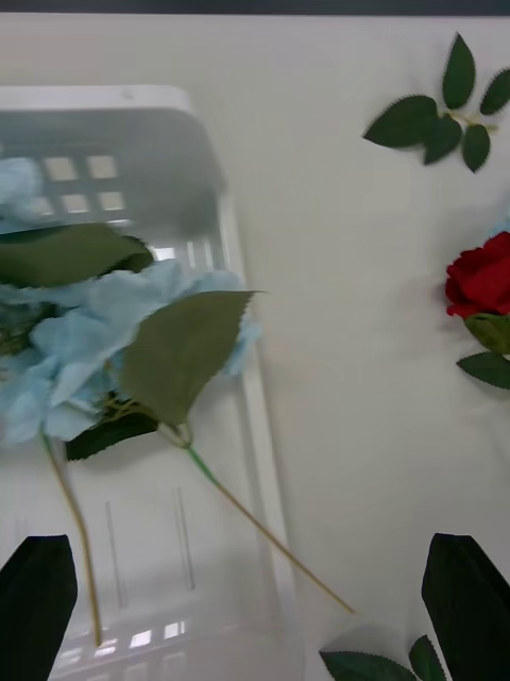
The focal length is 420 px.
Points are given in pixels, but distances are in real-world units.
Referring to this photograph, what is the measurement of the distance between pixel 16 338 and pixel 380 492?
0.296 metres

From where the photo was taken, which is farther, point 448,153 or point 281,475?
point 448,153

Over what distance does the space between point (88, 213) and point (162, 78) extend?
5.90 inches

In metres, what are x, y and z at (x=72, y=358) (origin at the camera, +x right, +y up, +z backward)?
(-0.088, -0.008, -0.204)

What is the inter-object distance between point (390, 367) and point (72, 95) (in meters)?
0.302

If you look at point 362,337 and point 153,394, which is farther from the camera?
point 362,337

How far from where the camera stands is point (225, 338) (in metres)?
0.264

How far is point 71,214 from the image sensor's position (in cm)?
30.0

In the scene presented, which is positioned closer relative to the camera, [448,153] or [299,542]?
[299,542]

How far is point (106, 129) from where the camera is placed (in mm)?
233

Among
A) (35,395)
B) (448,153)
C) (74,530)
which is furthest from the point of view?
(448,153)

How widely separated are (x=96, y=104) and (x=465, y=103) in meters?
0.354

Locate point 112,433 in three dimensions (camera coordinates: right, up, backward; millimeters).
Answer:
(-91, -60, -270)

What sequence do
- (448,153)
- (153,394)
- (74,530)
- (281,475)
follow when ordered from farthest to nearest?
(448,153)
(281,475)
(74,530)
(153,394)

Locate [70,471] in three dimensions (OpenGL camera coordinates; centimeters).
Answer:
(-13.0, -9.4, -29.6)

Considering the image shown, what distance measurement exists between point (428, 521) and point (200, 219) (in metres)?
0.316

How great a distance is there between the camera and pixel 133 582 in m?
0.294

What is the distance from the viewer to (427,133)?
39.0 centimetres

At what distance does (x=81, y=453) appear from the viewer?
0.883 feet

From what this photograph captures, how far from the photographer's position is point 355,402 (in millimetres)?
353

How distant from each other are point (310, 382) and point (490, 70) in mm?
377

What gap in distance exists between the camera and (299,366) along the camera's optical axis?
348 mm

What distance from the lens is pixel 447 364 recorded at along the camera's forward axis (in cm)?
37.4
